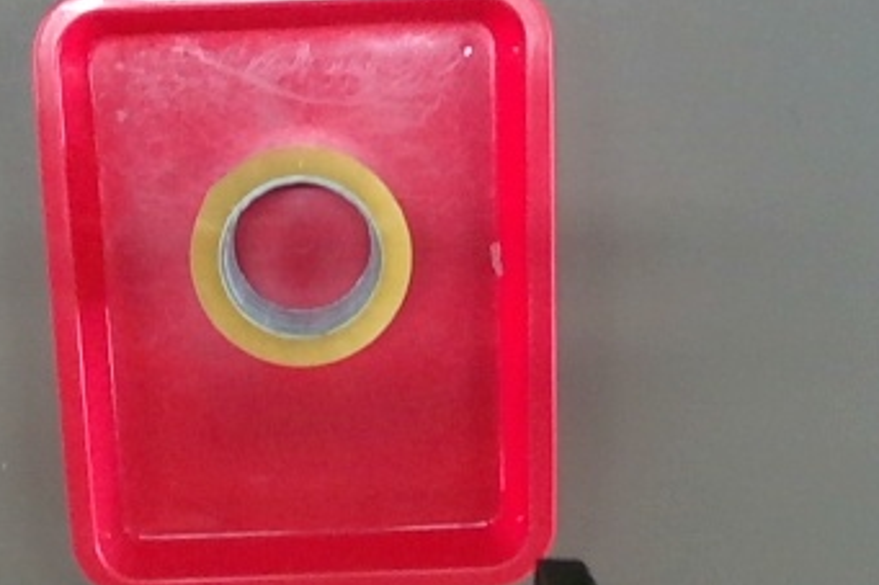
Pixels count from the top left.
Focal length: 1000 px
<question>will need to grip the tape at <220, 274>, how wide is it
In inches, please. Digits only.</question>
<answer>4.4</answer>
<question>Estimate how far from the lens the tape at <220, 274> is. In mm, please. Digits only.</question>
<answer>514</answer>
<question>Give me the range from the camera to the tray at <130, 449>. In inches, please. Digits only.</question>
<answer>22.4</answer>
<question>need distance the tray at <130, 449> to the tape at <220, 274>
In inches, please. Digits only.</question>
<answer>5.1</answer>
